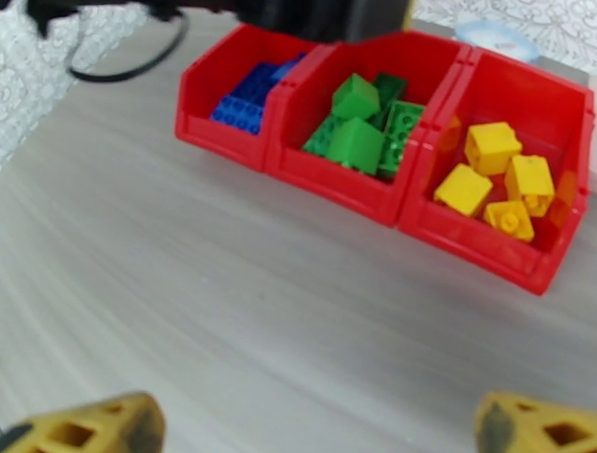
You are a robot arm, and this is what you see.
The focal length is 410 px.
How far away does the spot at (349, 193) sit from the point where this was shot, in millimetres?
299 mm
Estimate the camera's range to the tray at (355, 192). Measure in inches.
11.6 in
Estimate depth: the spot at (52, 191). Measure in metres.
0.435 m
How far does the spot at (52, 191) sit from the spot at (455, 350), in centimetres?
47.9 cm
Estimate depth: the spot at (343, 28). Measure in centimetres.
17.1 cm
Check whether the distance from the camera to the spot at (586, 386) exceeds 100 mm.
yes
